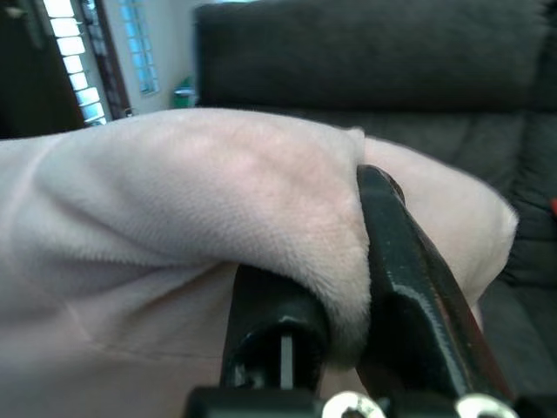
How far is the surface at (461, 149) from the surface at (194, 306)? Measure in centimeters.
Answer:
around 73.0 cm
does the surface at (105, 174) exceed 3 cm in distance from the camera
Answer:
yes
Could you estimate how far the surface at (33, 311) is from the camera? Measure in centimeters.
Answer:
around 9.2 cm
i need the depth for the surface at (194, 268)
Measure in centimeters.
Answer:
around 6.9 cm
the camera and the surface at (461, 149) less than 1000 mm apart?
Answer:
yes
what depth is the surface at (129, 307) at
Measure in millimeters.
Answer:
around 82 mm
